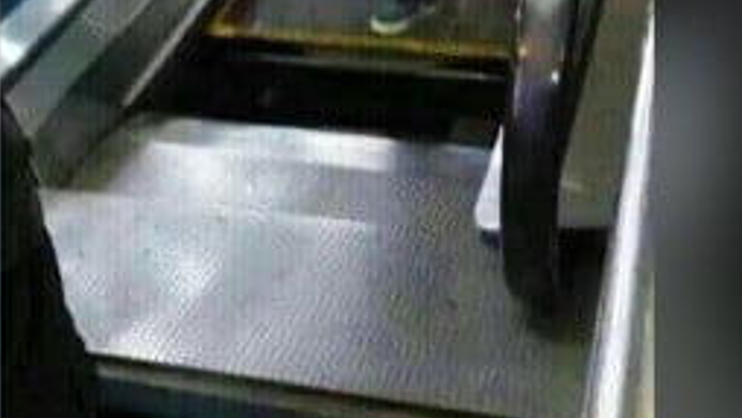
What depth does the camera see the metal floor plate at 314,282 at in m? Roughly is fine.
4.8

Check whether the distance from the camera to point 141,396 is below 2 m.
no

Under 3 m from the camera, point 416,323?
no

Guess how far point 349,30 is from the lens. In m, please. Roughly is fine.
6.5

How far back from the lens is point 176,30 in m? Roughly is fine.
6.3

